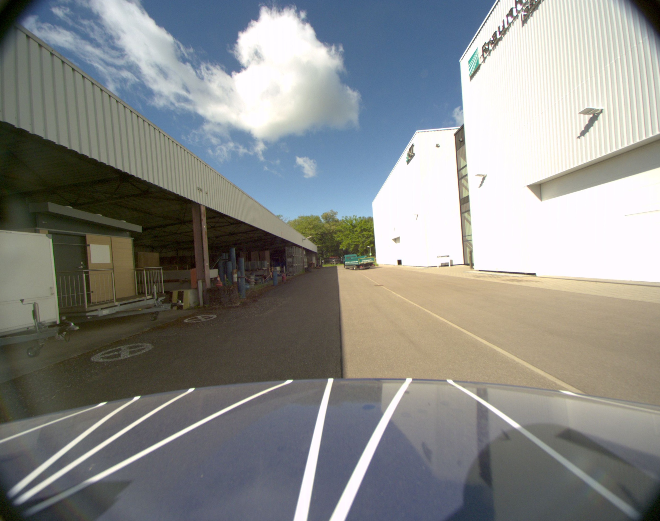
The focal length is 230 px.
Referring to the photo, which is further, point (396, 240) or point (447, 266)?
point (396, 240)

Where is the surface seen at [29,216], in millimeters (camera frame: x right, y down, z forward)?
(-7030, -1095, 5398)

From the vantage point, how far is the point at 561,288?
334 inches

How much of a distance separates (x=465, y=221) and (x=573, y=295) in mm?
18559

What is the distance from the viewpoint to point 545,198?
1090 centimetres

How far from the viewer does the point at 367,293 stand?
1159cm

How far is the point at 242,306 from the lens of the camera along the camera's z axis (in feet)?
29.7

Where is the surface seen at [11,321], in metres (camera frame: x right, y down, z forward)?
(-5.94, 1.08, 4.31)

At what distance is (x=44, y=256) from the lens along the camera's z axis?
485 cm

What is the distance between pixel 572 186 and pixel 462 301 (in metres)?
7.22

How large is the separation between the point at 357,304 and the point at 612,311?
6.58 m

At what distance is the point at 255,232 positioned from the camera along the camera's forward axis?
26.0 meters

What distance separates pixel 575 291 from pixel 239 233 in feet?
79.6

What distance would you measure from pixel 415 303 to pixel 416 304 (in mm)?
322

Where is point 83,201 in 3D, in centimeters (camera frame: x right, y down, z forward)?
(-1126, -279, 1055)

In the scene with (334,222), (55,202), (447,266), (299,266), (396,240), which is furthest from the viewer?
(334,222)

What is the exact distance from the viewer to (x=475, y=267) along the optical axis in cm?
1571

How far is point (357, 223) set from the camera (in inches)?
2802

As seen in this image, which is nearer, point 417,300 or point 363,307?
point 363,307

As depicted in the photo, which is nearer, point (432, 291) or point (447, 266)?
point (432, 291)

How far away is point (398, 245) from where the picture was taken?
37.2 meters

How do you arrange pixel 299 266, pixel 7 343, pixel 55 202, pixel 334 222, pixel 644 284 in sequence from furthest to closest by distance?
pixel 334 222, pixel 299 266, pixel 55 202, pixel 644 284, pixel 7 343

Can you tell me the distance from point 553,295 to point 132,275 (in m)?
14.0
